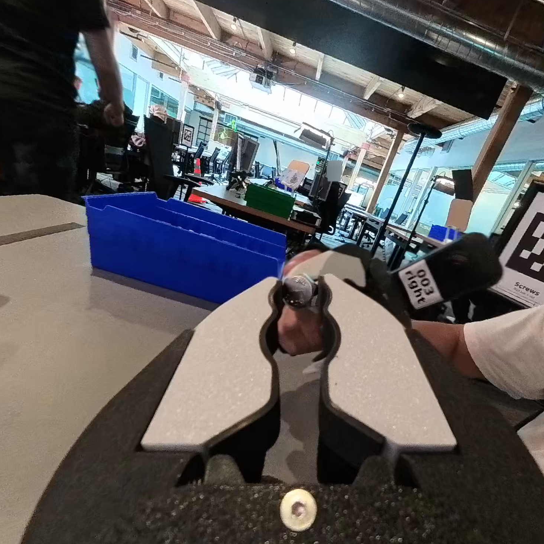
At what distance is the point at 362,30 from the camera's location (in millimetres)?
3586

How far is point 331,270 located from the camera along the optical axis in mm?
195

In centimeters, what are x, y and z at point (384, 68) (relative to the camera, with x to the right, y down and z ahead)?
(140.6, -243.5, 381.7)

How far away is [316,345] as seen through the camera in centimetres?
24.7

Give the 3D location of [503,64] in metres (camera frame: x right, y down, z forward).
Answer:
(2.439, -2.132, 3.137)

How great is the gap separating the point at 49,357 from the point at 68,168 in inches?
50.94

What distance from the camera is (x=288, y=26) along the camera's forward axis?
12.567 feet

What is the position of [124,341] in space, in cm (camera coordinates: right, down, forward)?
(-15.8, 8.0, 33.9)

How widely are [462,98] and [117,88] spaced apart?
4063 millimetres

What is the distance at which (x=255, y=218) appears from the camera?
1.91 m

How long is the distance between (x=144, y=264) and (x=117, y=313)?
0.11m

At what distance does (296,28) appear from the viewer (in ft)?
12.54

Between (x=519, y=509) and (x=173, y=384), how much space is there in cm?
7.6

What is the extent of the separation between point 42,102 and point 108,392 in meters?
1.28

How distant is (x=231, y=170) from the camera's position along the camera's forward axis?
9.889ft

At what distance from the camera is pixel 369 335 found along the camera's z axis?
0.09 metres

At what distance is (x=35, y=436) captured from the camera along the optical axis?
8.51 inches
